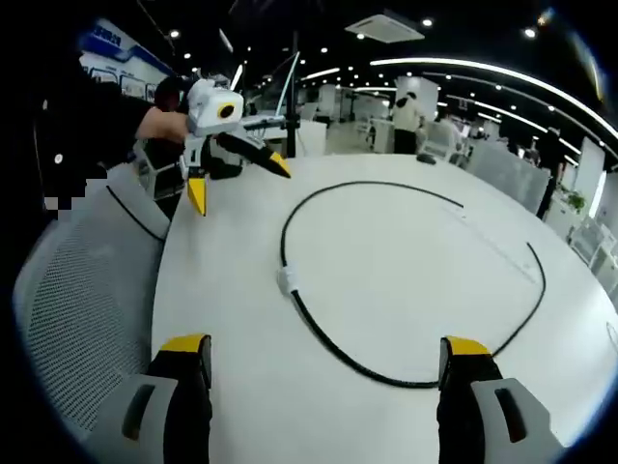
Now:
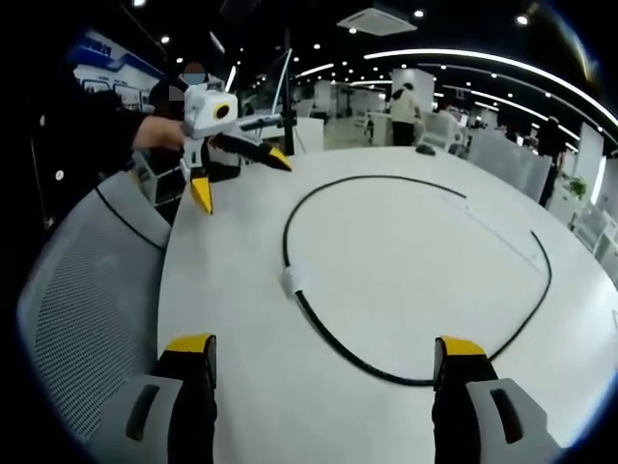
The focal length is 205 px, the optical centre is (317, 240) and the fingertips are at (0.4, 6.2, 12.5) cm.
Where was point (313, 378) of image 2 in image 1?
[307, 376]
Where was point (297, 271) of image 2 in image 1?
[294, 270]
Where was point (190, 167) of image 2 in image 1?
[188, 166]
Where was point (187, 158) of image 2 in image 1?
[187, 155]
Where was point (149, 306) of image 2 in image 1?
[145, 300]
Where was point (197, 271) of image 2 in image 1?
[193, 268]
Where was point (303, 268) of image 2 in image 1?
[299, 268]
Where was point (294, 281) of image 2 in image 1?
[290, 280]
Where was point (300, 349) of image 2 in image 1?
[295, 349]
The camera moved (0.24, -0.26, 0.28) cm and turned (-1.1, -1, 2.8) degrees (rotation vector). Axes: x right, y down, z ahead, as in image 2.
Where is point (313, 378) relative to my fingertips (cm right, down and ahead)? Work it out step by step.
Same point in image 1: (307, 376)
Lens distortion: too large to triangulate
Depth by eye ≈ 14.3 cm
Right of the camera ≈ -0.3 cm
Down from the camera ≈ 11.6 cm
Offset = (right, down, depth) - fingertips = (-0.3, 11.6, 14.3) - (0.4, 6.2, 12.5) = (-0.7, 5.4, 1.8) cm
Between the fingers? no
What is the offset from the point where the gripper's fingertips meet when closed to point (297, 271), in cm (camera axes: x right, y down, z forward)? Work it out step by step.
Same point in image 1: (294, 270)
Lens distortion: small
Corrected for the turn = (294, 270) rotated by (1.1, 1, -2.8) degrees = (299, 267)
Parallax in y = 267 - 271 = -4 px, too small to triangulate
Depth by eye ≈ 23.5 cm
Right of the camera = (x - centre x) * depth / focal length = (297 - 317) * 23.5 / 205 = -2.3 cm
Down from the camera = (y - centre y) * depth / focal length = (271 - 240) * 23.5 / 205 = 3.6 cm
Offset = (right, down, depth) - fingertips = (-2.3, 3.6, 23.5) - (0.4, 6.2, 12.5) = (-2.7, -2.6, 11.0) cm
Between the fingers? no
